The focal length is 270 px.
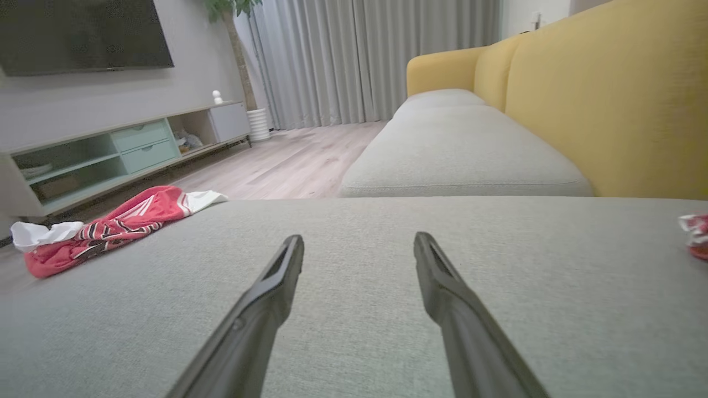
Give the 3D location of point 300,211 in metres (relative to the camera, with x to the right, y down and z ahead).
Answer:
(-0.089, -0.016, 0.449)

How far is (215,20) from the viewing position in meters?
2.93

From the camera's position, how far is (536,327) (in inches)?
7.86

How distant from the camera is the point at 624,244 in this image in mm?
267

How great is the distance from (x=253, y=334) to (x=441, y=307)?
0.05 meters

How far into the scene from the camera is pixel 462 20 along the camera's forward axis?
117.67 inches

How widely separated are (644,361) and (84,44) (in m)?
2.90

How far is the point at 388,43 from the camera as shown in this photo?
326.8cm

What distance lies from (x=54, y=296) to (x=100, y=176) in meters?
2.21

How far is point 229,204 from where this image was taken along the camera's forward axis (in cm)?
55.3

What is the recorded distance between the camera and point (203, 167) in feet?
8.38

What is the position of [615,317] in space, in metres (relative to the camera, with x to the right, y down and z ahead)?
(0.196, 0.072, 0.196)

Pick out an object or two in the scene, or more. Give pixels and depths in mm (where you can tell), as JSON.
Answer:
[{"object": "garment", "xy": [110, 226], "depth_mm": 440}, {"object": "scrap", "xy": [694, 234]}]

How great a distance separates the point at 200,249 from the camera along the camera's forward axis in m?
0.37

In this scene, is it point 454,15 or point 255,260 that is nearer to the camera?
point 255,260

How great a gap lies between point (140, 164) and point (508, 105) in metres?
2.41

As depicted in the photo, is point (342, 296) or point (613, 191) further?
point (613, 191)

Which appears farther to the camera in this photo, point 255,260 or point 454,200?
point 454,200
